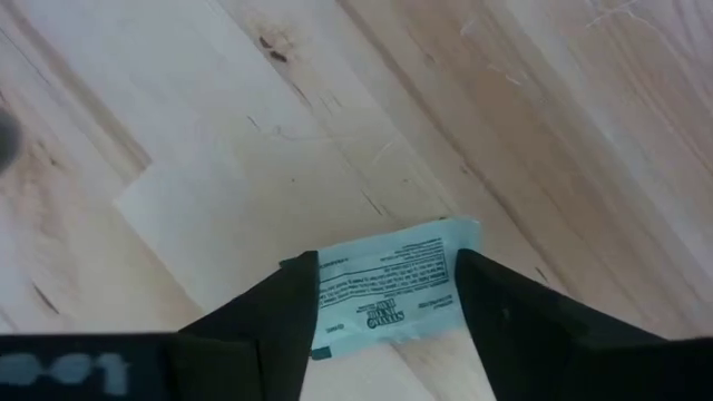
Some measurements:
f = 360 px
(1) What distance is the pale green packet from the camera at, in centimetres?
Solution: About 11.2 cm.
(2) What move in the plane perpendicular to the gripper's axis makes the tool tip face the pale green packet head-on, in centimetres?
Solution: Left 0.0 cm, down 1.1 cm.
